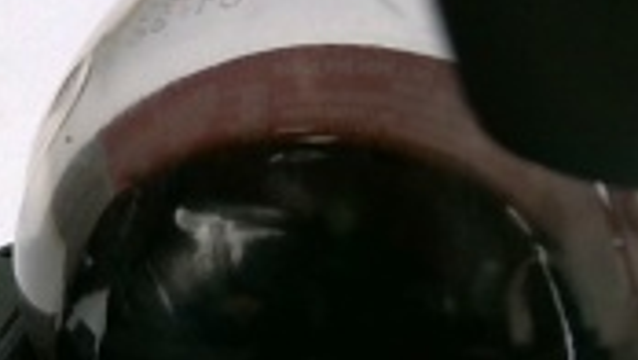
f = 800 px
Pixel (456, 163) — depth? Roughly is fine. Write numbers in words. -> sixty-seven millimetres
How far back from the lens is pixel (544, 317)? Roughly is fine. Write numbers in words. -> sixty-seven millimetres
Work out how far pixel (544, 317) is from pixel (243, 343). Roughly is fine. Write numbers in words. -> twenty-five millimetres
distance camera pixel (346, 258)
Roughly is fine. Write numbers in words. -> sixty-five millimetres
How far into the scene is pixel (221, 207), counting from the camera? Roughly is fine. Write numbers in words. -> sixty-six millimetres
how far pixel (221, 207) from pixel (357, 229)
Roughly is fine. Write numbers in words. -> eleven millimetres
